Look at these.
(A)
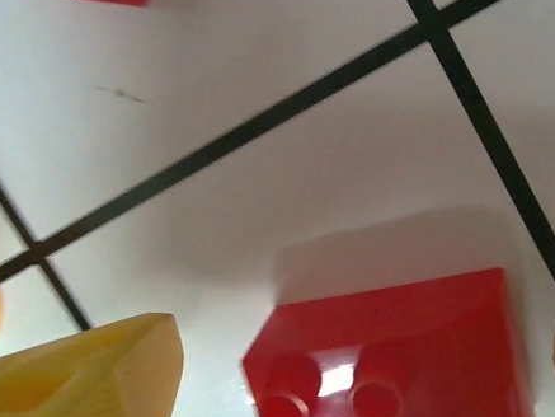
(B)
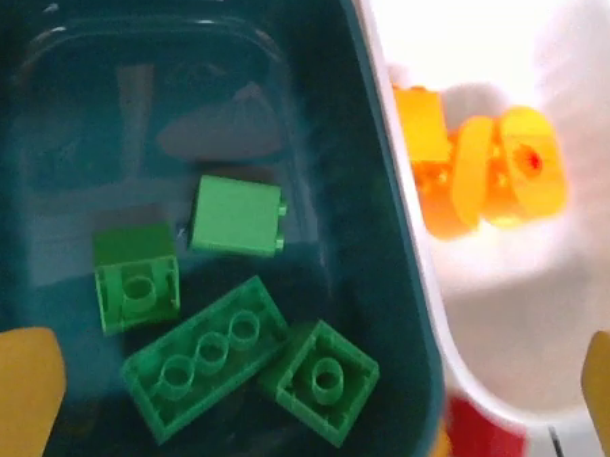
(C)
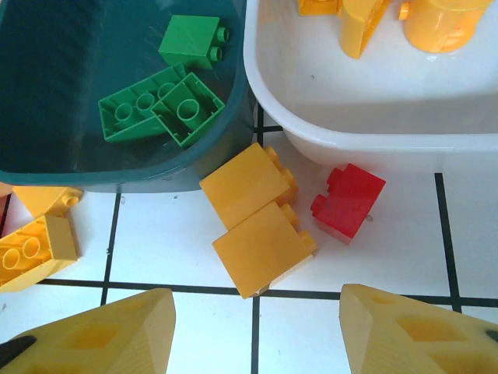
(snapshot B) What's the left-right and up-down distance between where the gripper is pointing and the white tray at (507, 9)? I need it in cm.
Right 12.1 cm, up 0.7 cm.
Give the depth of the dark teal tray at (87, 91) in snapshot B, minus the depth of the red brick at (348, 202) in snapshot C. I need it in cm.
11.1 cm.
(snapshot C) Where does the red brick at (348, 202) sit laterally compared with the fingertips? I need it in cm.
Right 4.4 cm.
